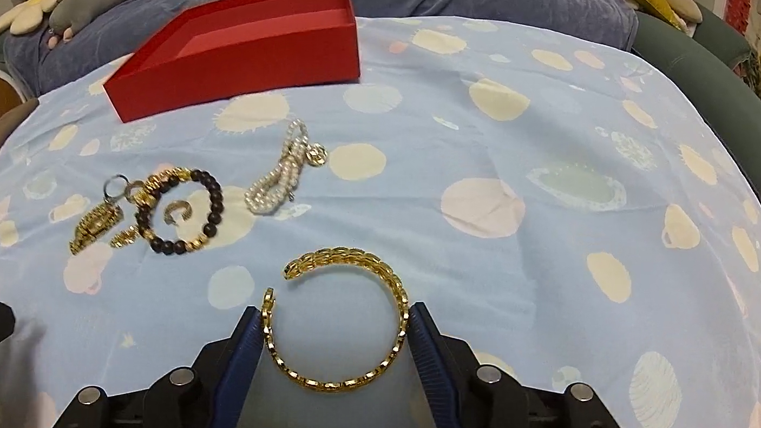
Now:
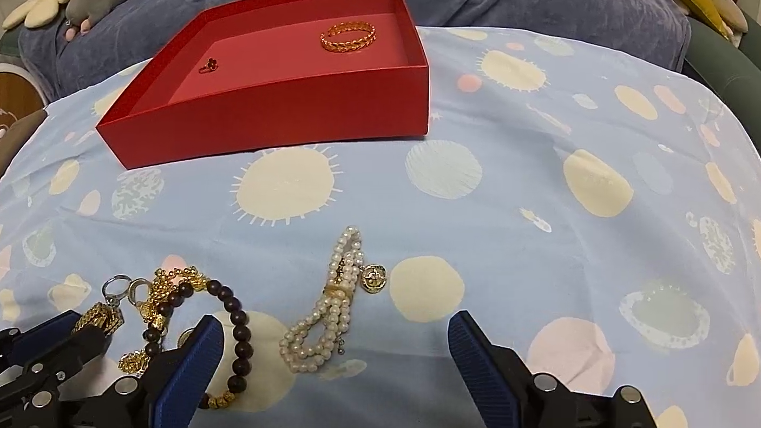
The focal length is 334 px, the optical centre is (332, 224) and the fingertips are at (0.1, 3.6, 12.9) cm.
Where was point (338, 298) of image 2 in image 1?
[288, 162]
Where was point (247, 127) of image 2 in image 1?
[223, 80]
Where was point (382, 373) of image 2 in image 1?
[323, 210]
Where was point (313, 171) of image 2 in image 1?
[273, 104]
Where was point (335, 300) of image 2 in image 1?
[286, 163]
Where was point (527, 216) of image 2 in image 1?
[438, 120]
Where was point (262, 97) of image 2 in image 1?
[236, 53]
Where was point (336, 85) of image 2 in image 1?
[289, 43]
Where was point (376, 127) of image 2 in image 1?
[321, 74]
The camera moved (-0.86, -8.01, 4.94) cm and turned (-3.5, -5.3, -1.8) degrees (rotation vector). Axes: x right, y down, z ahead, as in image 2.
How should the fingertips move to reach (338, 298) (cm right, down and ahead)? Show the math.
Same point in image 1: (288, 162)
Lens distortion: small
Without the rotation = (288, 162) rotated by (3.5, 5.3, 1.8) degrees = (321, 140)
Disparity in y = 140 - 298 = -158 px
Pixels from centre = 140 - 224 = -84 px
Depth = (focal length * move down - pixels from centre * move ahead) / disparity = (334 * (-8.01) - (-84) * 4.94) / (-158) = (-2675.34 - (-414.96)) / (-158) = -2260.38 / (-158) = 14.3 cm
Right of the camera = (x - centre x) * depth / focal length = (338 - 332) * 14.3 / 334 = 0.3 cm
Down from the camera = (y - centre y) * depth / focal length = (298 - 224) * 14.3 / 334 = 3.2 cm
Offset = (right, down, depth) - fingertips = (0.3, 3.2, 14.3) - (0.1, 3.6, 12.9) = (0.2, -0.4, 1.4) cm
Between the fingers? maybe
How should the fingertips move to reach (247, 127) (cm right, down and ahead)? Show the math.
Same point in image 1: (223, 80)
Lens distortion: too large to triangulate
Depth by eye ≈ 20.4 cm
Right of the camera ≈ -5.5 cm
Down from the camera ≈ -6.2 cm
Offset = (right, down, depth) - fingertips = (-5.5, -6.2, 20.4) - (0.1, 3.6, 12.9) = (-5.6, -9.8, 7.5) cm
Between the fingers? no
